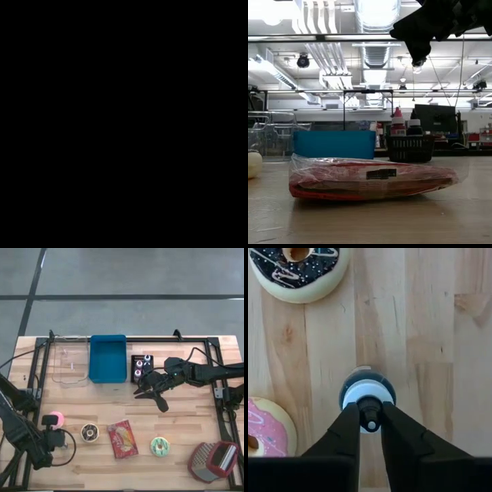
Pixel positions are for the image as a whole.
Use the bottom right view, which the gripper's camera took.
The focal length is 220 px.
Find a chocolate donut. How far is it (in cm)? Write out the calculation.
Position in the image: (299, 268)
Edges: (254, 275), (343, 275)
Apparent size = 343 − 254 = 89 px
Actual size ≈ 7.1 cm
Distance = focal length × actual size / apparent size = 220 × 7.1 / 89 = 17.6 cm
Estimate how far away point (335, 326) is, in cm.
20.2
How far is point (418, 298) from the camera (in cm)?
19.6
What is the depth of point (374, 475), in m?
0.215
